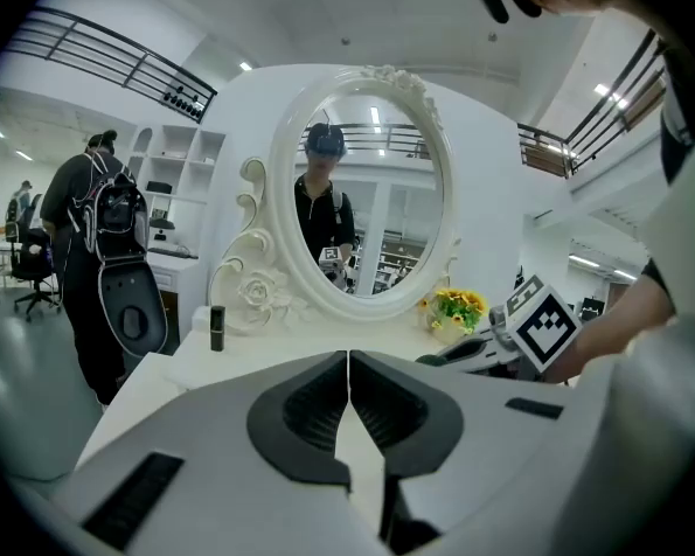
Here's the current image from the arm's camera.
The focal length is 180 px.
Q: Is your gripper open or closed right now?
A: My gripper is closed.
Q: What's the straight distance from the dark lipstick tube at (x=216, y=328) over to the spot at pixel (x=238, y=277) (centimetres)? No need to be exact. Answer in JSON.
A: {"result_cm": 9}
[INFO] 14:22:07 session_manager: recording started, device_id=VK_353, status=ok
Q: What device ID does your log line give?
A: VK_353
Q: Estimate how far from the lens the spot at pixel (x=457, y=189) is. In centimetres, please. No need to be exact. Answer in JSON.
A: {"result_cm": 47}
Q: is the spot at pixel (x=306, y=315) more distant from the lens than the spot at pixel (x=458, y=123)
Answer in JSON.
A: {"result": false}
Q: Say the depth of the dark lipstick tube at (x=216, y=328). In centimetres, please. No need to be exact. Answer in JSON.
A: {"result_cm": 23}
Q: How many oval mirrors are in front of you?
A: There is one oval mirror.
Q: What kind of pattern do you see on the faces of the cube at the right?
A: Black-and-white square marker pattern
